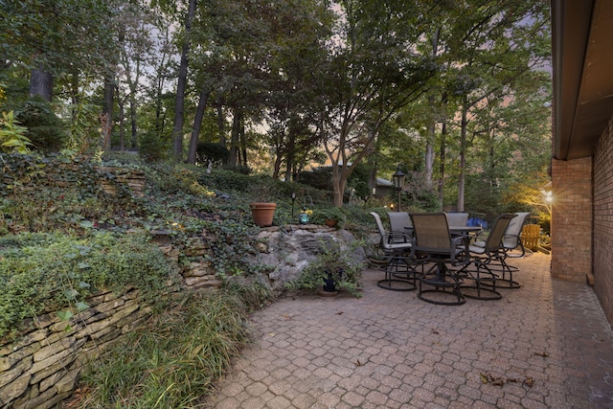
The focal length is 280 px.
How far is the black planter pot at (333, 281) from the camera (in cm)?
372.5
